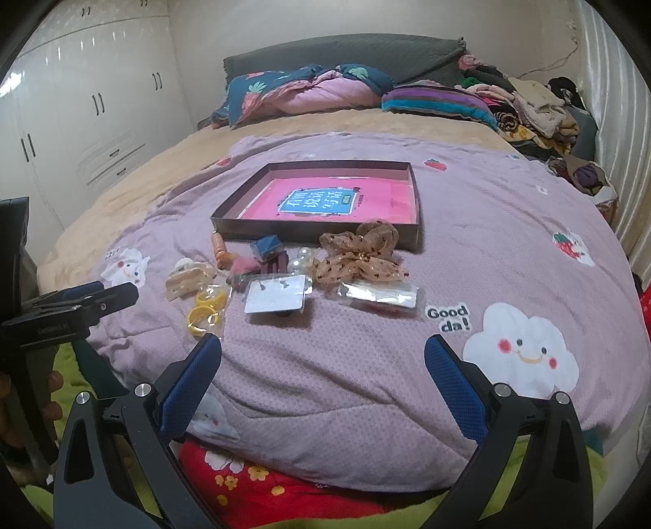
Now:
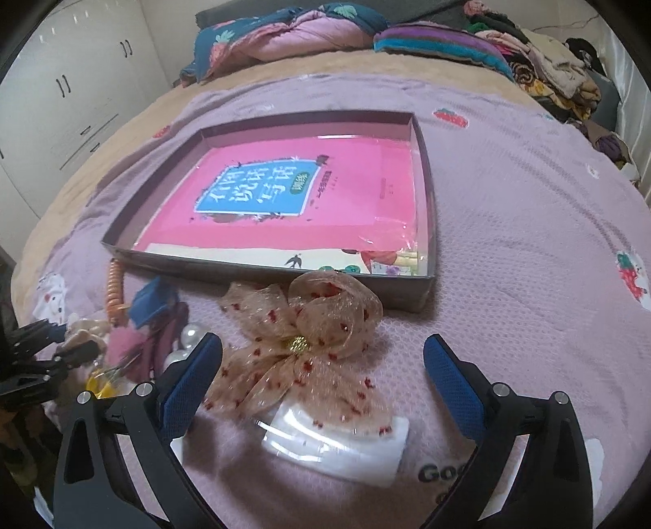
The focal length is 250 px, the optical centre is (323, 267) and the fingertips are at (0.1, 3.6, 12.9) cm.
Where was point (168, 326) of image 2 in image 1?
[279, 257]
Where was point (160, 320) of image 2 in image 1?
[271, 255]
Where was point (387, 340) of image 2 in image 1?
[400, 258]
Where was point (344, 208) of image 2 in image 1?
[372, 211]
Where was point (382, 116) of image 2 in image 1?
[390, 164]
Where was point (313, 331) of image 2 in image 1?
[369, 245]
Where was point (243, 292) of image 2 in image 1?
[331, 235]
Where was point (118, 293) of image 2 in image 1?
[224, 248]
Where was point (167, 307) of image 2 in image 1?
[278, 246]
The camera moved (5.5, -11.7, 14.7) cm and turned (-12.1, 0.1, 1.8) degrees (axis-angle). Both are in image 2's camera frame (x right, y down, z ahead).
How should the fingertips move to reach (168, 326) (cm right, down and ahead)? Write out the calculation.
Match in image 1: (279, 257)
Lens distortion: too large to triangulate
Depth by eye ≈ 14.8 cm
Right of the camera ≈ -10.9 cm
Down from the camera ≈ 4.2 cm
Offset = (right, down, depth) - fingertips = (-10.9, 4.2, 14.8) - (0.1, 3.6, 12.9) = (-11.0, 0.6, 1.9) cm
Would the fingertips close on that exact spot? no
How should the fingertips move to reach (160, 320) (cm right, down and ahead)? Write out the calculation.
Match in image 1: (271, 255)
Lens distortion: too large to triangulate
Depth by eye ≈ 14.7 cm
Right of the camera ≈ -11.5 cm
Down from the camera ≈ 3.8 cm
Offset = (right, down, depth) - fingertips = (-11.5, 3.8, 14.7) - (0.1, 3.6, 12.9) = (-11.6, 0.2, 1.8) cm
Would the fingertips close on that exact spot? no
